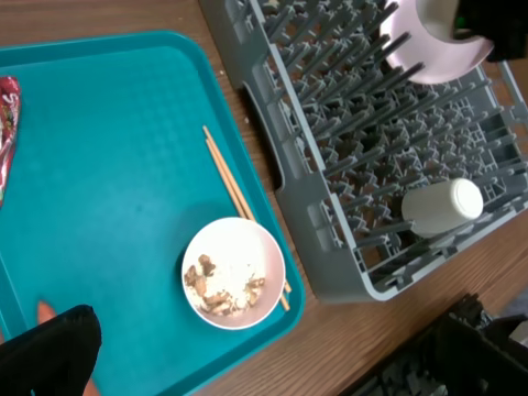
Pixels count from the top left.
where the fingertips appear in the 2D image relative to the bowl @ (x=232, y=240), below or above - below
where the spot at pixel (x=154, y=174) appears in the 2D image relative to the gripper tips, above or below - above
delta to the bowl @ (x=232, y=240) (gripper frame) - left by 4.4 cm, down by 15.9 cm, forward by 28.9 cm
